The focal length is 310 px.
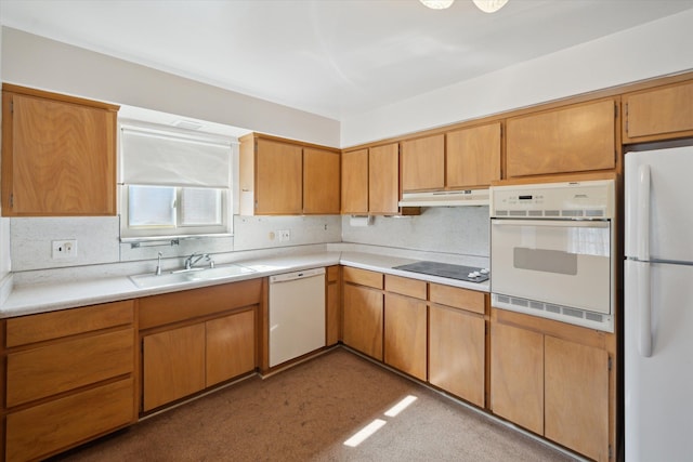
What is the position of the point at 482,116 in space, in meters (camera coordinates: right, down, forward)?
(1.02, -0.86, 2.33)

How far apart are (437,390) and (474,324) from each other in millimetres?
692

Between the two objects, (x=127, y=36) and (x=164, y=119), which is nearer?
(x=127, y=36)

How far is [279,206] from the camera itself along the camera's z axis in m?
3.02

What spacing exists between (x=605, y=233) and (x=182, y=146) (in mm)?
3033

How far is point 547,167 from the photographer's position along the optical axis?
199 centimetres

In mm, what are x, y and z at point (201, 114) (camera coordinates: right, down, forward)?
(-1140, -923, 2451)

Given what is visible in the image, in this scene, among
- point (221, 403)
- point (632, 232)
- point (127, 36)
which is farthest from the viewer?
point (221, 403)

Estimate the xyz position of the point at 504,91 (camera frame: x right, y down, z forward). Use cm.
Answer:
(113, -100, 222)

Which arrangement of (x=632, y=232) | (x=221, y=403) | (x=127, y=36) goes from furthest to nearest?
(x=221, y=403), (x=127, y=36), (x=632, y=232)

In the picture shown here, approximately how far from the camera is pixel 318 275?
2.97 m

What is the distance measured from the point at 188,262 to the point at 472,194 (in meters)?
2.37

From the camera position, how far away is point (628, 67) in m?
1.72

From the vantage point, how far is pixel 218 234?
9.37 feet

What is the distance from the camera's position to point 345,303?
10.3ft

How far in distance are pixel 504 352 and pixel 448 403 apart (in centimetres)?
64

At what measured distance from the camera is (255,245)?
10.4 feet

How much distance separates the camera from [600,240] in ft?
5.43

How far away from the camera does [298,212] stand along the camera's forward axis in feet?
10.4

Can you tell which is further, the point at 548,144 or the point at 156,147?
the point at 156,147

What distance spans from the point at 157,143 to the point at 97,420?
76.6 inches

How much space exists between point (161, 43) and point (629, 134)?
9.22 feet

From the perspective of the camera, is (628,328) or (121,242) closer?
(628,328)
